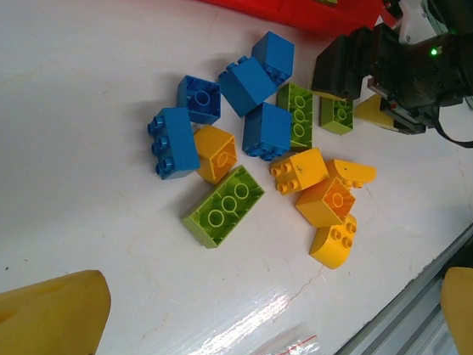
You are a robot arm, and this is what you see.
how far left or right do the fingers have to go to be in line with the lime green brick
Answer in a sentence.
Answer: For the fingers to line up with the lime green brick, the hand should shift 2.7in right.
The lime green brick is how far from the camera? Answer in a sentence.
Answer: The estimated depth of the lime green brick from the camera is 14.2in.
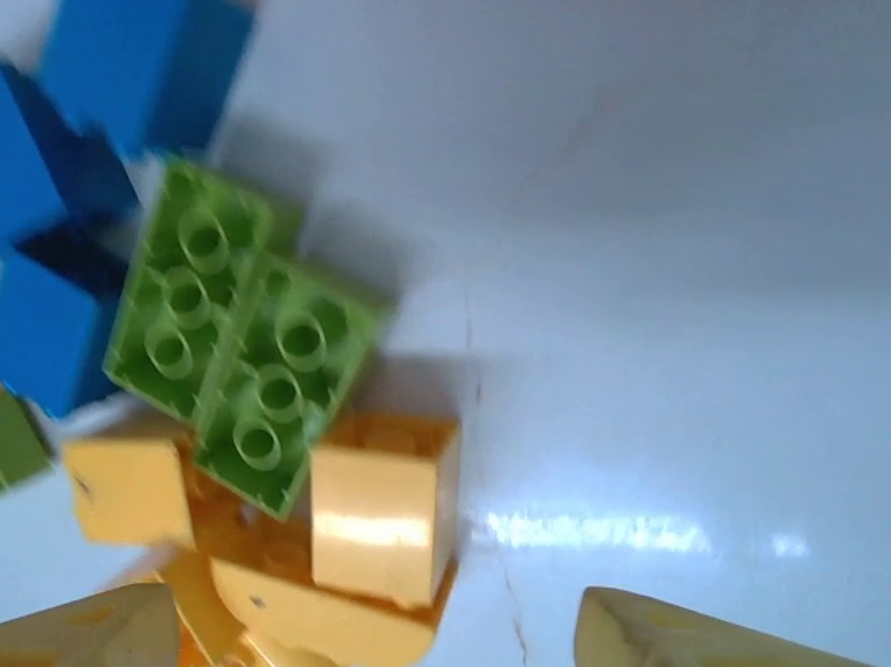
The orange-yellow brick at x=380, y=512 is how far from the camera? Answer in a sentence.
Answer: The estimated depth of the orange-yellow brick at x=380, y=512 from the camera is 6.0in.
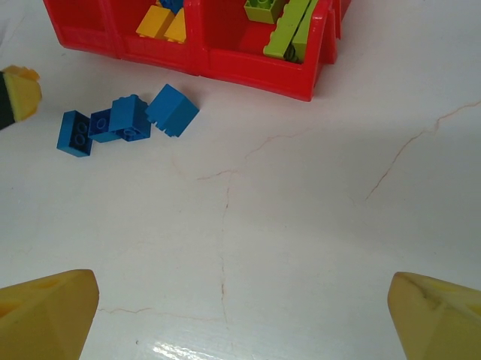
The blue legos at x=128, y=120 is how far from the camera? Answer in a sentence.
Answer: The estimated depth of the blue legos at x=128, y=120 from the camera is 12.3in.
